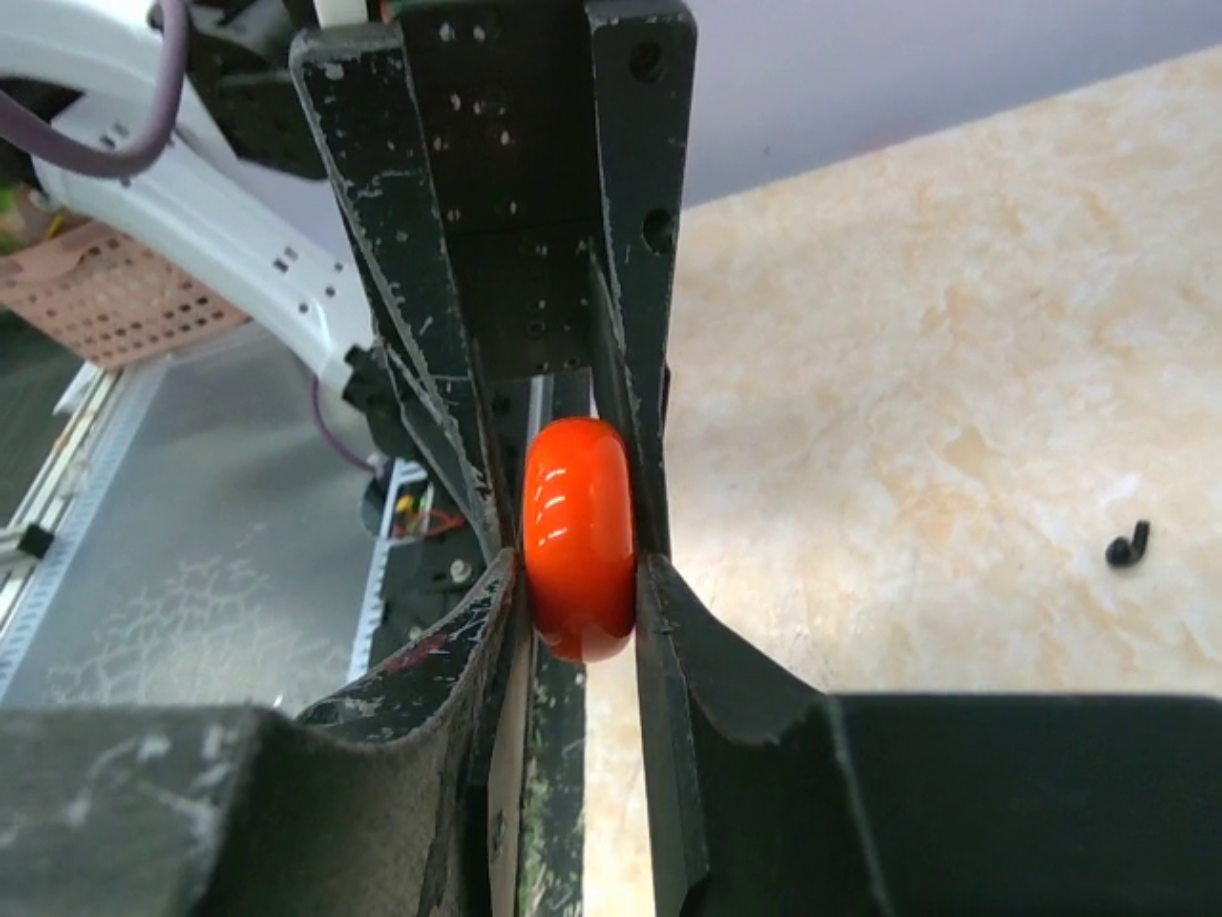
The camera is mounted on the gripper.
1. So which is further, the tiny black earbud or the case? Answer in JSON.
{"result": "tiny black earbud"}
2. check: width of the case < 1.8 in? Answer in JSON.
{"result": true}
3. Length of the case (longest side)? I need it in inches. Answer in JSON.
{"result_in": 1.8}
